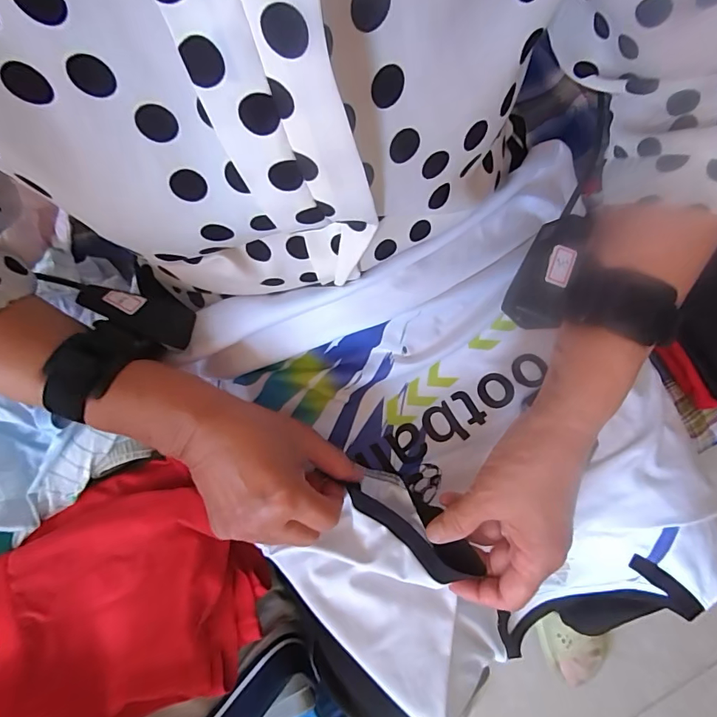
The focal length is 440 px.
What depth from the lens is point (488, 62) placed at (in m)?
0.191

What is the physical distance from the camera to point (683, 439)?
1.084ft

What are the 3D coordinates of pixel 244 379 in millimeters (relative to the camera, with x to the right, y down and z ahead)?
(-88, 16, 356)

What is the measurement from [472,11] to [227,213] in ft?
0.442

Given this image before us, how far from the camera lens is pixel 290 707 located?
37.1cm

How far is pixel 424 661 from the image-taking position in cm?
30.6

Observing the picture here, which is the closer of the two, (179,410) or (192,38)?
(192,38)

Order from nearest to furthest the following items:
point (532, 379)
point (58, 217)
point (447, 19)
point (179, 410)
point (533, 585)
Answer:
point (447, 19) → point (533, 585) → point (179, 410) → point (532, 379) → point (58, 217)

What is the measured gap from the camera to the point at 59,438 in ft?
1.318

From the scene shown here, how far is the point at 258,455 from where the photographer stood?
0.949 feet

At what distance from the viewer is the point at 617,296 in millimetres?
241

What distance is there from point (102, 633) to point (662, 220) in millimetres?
510

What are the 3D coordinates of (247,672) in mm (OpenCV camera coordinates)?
(-89, 258, 369)

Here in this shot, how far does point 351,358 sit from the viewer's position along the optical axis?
13.75 inches

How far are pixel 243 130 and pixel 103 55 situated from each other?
0.051 metres

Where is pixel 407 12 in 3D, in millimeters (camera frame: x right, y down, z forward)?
(19, -131, 163)

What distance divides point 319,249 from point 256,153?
90 mm

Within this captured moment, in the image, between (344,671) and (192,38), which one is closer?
(192,38)

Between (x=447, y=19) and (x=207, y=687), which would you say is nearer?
(x=447, y=19)

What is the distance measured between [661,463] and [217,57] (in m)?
0.370

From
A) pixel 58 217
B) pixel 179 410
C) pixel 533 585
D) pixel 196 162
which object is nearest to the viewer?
pixel 196 162

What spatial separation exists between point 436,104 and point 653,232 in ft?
0.482

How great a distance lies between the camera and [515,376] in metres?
0.353
